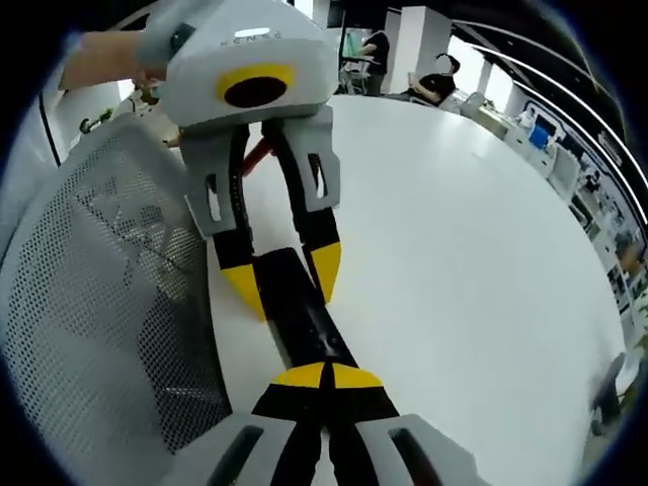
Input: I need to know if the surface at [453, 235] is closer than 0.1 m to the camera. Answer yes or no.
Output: No.
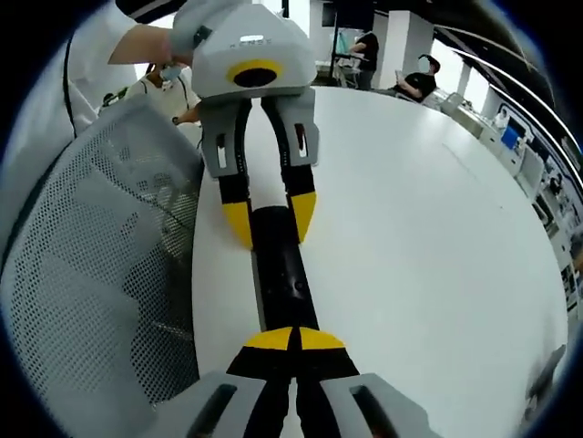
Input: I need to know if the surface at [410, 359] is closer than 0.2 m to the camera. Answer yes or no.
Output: Yes.
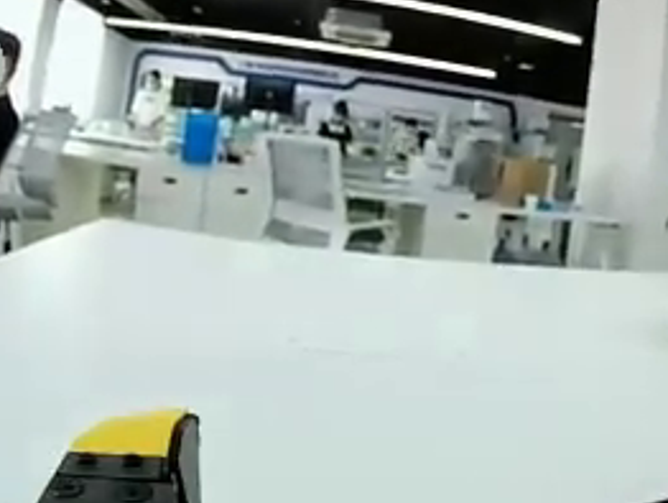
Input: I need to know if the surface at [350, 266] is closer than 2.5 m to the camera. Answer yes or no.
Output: Yes.
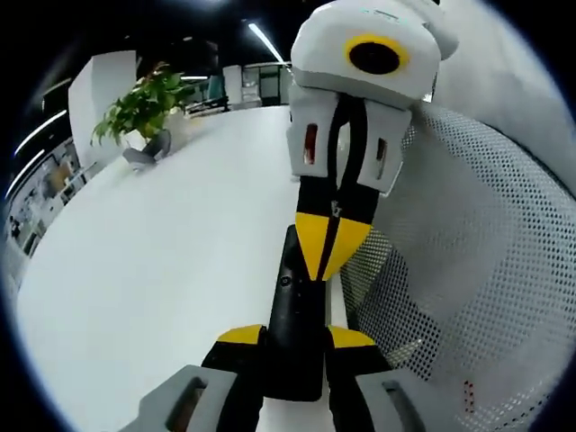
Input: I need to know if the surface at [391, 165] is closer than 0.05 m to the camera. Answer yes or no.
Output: No.
